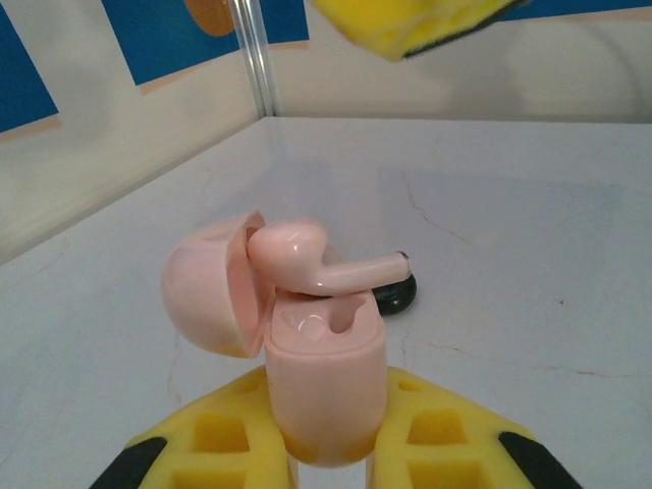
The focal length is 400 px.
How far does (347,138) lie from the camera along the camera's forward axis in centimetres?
63.3

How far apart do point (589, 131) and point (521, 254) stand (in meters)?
0.291

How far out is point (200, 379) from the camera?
28.0 centimetres

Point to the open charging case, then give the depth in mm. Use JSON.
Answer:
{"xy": [326, 391], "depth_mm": 59}

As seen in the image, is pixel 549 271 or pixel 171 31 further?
pixel 171 31

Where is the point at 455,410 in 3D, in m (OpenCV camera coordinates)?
(0.022, 0.029, 0.069)

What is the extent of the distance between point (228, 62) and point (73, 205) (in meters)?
0.390

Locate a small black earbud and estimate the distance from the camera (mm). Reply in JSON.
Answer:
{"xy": [395, 295], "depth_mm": 296}

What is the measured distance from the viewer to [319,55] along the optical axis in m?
0.742

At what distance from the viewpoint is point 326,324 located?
0.070 metres

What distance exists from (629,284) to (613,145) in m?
0.265

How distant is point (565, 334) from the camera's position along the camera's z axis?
262 millimetres

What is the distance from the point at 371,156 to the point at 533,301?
1.074ft

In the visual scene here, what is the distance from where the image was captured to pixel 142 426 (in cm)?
25.5

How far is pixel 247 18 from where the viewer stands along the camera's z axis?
2.472ft

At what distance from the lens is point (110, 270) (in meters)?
0.419

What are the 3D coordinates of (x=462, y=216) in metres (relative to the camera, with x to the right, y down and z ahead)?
(0.135, -0.027, 0.398)

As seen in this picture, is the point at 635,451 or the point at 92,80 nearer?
the point at 635,451

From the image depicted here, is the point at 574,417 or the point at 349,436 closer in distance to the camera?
the point at 349,436
